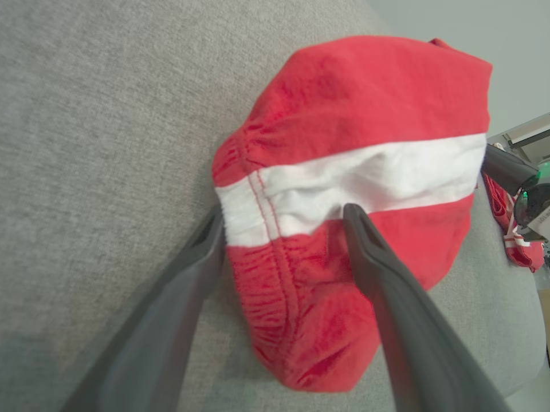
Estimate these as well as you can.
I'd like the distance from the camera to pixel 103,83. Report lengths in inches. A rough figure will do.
Around 4 in.
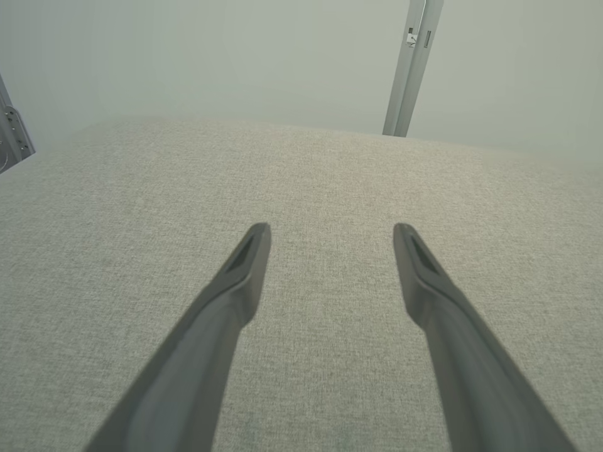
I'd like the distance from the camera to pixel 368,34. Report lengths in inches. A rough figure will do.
Around 26 in.
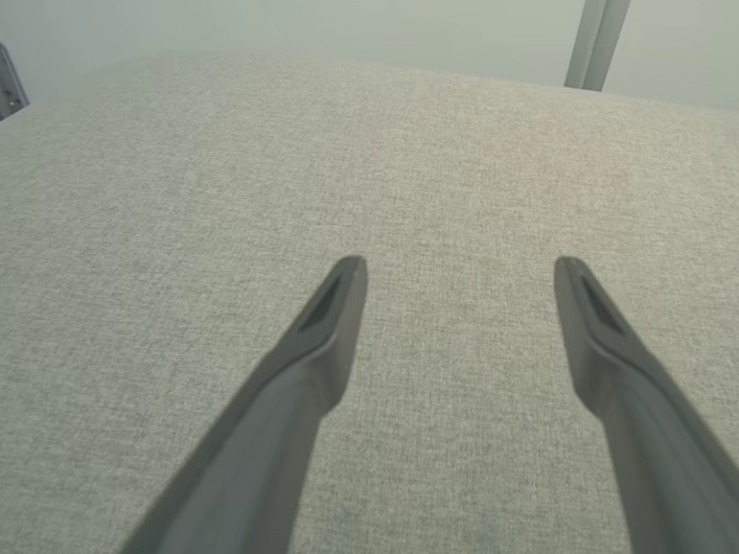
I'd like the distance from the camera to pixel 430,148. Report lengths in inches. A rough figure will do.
Around 12 in.
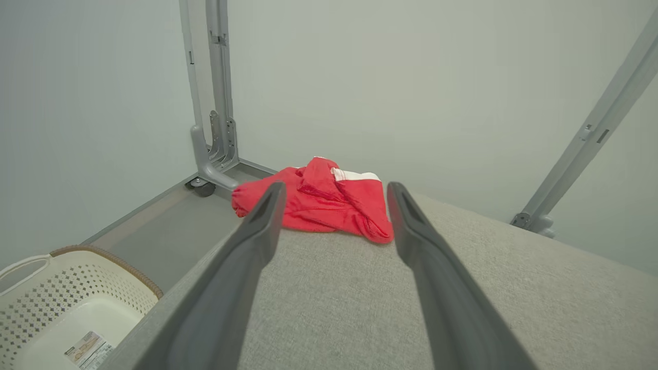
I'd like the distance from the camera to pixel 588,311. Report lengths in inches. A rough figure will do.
Around 11 in.
